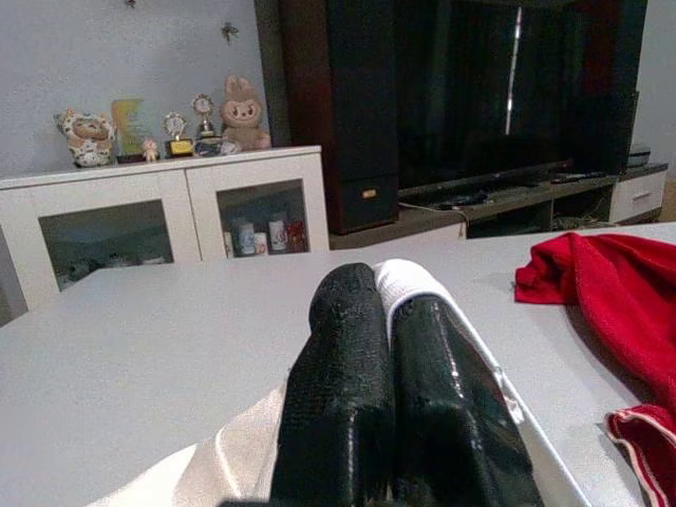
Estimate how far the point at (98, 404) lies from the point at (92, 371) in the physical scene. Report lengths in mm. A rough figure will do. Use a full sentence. Going straight from the point at (92, 371) to the point at (98, 404) covers 78 millimeters.
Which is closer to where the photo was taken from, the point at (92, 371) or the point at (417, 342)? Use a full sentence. Between the point at (92, 371) and the point at (417, 342), the one that comes first in depth is the point at (417, 342).
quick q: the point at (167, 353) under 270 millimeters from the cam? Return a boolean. false
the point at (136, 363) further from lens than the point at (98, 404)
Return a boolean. true
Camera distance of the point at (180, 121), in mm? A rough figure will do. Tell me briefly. The camera depth at the point at (180, 121) is 1343 millimeters.
